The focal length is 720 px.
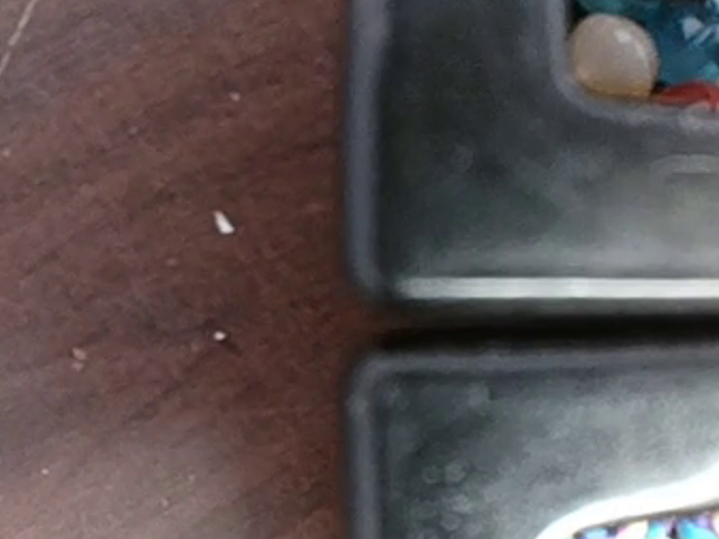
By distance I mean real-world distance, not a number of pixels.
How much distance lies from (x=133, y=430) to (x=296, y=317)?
0.04m

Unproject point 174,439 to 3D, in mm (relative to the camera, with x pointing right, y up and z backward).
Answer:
(-38, -34, -139)

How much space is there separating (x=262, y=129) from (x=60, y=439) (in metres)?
0.07

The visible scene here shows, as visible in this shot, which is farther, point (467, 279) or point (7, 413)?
point (7, 413)

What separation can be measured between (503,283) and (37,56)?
120 millimetres

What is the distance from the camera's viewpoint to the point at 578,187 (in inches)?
1.54

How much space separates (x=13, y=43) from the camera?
125 mm

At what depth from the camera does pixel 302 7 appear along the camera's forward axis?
133 mm

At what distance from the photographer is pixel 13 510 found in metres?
0.14

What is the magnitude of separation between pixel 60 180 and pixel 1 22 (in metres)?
0.03

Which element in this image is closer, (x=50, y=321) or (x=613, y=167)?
(x=613, y=167)

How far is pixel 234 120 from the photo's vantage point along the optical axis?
0.13 meters

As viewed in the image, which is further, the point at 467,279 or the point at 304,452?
the point at 304,452

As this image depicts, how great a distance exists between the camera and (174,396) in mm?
138

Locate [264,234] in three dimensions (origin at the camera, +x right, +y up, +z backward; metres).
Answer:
(-0.018, 0.007, -0.137)

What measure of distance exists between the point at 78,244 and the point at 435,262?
10.9cm

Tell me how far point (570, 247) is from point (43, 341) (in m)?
0.12

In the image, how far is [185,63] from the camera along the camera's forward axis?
0.430 feet

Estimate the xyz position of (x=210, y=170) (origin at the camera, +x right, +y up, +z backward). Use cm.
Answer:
(-2.8, 1.9, -13.4)

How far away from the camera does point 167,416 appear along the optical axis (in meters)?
0.14

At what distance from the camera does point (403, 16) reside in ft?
0.13
